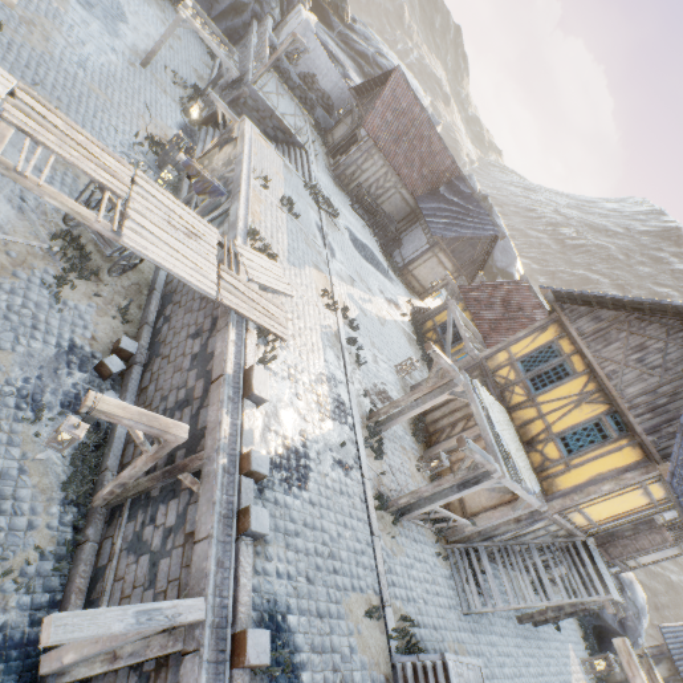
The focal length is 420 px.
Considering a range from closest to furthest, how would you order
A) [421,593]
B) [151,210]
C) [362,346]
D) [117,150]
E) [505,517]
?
1. [151,210]
2. [421,593]
3. [505,517]
4. [362,346]
5. [117,150]

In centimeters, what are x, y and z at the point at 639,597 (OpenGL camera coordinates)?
(1485, -1274, -1963)

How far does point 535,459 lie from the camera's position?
1207 centimetres

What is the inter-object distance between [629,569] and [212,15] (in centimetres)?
4006

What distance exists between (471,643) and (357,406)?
676 cm

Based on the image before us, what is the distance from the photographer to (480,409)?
1071 centimetres

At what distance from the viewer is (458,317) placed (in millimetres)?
16836

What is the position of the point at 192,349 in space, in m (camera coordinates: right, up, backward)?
(-3.42, -0.22, -10.01)

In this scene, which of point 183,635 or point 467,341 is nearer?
point 183,635

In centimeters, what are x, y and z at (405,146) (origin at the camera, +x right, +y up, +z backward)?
(378, 1128, -2549)

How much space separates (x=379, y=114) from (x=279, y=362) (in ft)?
63.1

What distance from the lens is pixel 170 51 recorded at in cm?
2455

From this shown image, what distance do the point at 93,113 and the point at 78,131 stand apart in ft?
29.2

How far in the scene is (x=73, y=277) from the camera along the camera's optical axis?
1107 centimetres

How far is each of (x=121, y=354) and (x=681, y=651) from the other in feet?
74.2

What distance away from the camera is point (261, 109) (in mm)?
22094

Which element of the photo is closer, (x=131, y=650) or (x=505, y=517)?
(x=131, y=650)

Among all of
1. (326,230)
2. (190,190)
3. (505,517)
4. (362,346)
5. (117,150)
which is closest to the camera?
(505,517)

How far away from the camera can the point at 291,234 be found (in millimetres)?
15183

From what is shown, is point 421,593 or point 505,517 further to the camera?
point 505,517

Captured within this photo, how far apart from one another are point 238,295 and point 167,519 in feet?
16.0

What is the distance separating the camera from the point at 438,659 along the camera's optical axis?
7.70m

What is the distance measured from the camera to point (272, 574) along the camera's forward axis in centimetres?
663
